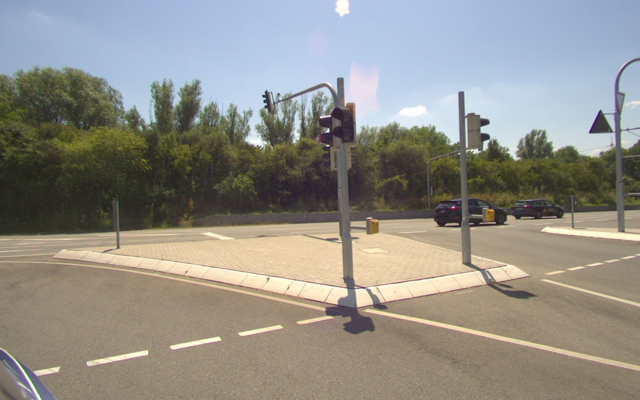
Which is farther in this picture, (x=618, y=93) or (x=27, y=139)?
(x=27, y=139)

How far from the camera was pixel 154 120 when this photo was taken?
1588 inches

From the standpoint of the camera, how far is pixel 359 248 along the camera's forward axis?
9480 mm

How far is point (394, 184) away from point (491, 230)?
76.6 feet

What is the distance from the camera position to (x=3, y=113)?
107 feet

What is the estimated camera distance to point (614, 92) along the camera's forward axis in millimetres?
11693

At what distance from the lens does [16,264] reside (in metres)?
8.51

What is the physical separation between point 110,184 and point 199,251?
23.6 m

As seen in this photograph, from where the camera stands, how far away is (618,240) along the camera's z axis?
1121 cm

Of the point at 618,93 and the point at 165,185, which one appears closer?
the point at 618,93

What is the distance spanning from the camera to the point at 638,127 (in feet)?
37.5

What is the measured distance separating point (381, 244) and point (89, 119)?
3680cm

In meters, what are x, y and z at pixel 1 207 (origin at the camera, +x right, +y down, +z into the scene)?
(-21.59, 0.53, 24.91)

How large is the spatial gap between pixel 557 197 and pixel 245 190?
4211cm

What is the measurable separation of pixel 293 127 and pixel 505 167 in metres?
29.2

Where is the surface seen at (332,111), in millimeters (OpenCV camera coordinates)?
(199, -1397, 5958)

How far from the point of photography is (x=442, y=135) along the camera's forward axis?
194 feet

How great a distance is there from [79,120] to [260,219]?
21023 mm

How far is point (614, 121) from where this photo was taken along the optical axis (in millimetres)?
11797

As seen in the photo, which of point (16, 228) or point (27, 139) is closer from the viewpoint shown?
point (16, 228)

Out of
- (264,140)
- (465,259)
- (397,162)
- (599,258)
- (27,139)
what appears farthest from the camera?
(264,140)

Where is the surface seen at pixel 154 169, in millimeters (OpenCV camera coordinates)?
(-13530, -2453, 30043)

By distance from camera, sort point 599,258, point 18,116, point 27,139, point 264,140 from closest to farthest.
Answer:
point 599,258 → point 27,139 → point 18,116 → point 264,140
